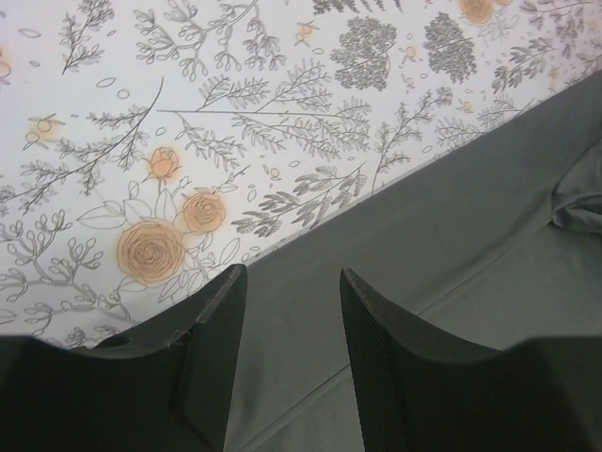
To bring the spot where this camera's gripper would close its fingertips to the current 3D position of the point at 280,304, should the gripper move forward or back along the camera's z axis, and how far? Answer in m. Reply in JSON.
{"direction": "forward", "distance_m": 0.106}

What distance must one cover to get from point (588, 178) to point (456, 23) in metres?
0.22

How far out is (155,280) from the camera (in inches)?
8.92

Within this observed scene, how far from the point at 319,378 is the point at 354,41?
256 millimetres

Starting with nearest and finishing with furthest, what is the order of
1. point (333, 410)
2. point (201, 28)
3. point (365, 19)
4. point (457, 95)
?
1. point (201, 28)
2. point (333, 410)
3. point (365, 19)
4. point (457, 95)

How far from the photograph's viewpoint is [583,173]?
387 mm

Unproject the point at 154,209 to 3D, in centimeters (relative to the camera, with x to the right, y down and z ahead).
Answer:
(-8.6, -1.2, 22.9)

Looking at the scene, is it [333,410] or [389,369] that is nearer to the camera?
[389,369]

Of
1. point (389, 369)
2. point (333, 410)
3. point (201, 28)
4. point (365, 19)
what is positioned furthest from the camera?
point (365, 19)

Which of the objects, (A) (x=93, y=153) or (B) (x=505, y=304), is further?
(B) (x=505, y=304)

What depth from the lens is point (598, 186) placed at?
1.297 feet

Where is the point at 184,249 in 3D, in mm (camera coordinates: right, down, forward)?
(-69, 12, 234)

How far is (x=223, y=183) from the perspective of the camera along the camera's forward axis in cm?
24.5

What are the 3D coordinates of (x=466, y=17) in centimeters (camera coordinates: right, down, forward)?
(15.8, -19.4, 33.4)

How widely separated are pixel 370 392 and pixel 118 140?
20.6 centimetres

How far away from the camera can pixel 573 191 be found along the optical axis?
0.38 m

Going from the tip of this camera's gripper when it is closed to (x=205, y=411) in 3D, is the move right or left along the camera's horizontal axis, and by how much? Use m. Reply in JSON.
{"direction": "left", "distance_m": 0.019}

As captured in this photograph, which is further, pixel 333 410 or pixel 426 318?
pixel 426 318

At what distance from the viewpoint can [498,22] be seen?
349mm

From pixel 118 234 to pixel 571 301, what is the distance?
42.0cm

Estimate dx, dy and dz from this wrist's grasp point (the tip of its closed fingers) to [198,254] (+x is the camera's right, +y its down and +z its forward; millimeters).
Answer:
(-59, -2, 88)

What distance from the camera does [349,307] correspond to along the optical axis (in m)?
0.12

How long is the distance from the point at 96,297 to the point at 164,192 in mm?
73

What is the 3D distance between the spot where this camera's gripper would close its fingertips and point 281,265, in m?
0.11

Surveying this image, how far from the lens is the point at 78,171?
0.702ft

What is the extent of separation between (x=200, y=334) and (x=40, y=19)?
23.1cm

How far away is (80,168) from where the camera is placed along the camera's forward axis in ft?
0.70
